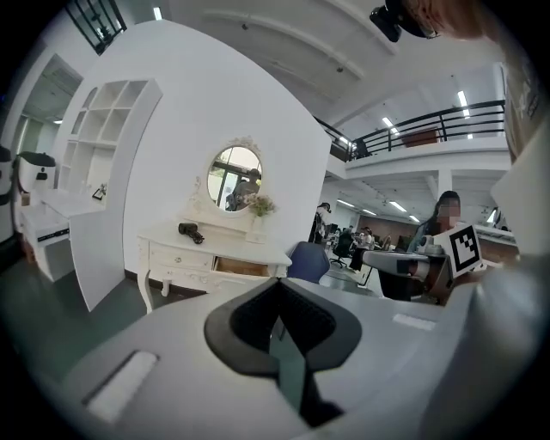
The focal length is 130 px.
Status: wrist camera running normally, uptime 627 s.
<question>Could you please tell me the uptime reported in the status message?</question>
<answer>The reported uptime is 627 s.</answer>
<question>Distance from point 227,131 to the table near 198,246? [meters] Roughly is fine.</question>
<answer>The table near 198,246 and point 227,131 sit about 0.91 meters from each other.</answer>
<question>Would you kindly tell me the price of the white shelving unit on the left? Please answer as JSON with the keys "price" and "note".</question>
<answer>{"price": null, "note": "The price can't be told from the photo."}</answer>
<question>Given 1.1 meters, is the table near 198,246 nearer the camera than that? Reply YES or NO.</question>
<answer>YES</answer>
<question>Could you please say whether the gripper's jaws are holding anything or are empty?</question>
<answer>The gripper's jaws appear to be empty.</answer>
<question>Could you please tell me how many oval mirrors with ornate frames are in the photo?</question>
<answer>Just one.</answer>
